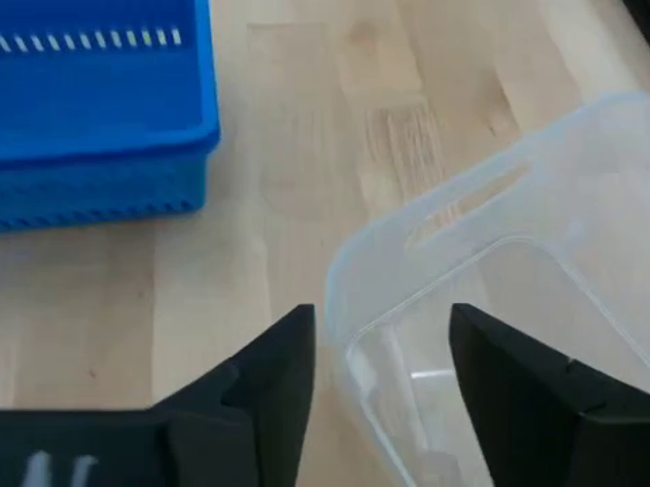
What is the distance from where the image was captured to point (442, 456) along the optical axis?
0.497ft

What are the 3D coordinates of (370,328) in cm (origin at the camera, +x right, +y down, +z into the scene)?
(1.8, 3.3, 17.0)

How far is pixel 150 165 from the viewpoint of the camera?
137 mm

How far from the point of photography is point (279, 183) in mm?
197

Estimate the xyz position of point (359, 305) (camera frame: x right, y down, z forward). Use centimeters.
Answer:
(1.4, 2.5, 17.4)

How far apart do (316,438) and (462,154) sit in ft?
0.472

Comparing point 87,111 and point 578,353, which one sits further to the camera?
point 87,111

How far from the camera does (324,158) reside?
0.205 m

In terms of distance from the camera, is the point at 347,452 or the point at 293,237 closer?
the point at 347,452

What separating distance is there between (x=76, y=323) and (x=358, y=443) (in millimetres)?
112

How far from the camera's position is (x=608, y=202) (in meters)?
0.203

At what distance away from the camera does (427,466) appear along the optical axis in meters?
0.150

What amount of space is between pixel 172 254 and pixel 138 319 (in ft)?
0.093

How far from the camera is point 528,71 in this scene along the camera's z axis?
0.239m

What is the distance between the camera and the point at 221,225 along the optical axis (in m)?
0.186

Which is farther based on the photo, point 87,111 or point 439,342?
point 87,111

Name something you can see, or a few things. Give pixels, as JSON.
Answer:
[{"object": "clear basket", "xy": [542, 244]}]

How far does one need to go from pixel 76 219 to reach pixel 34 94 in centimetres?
8.2
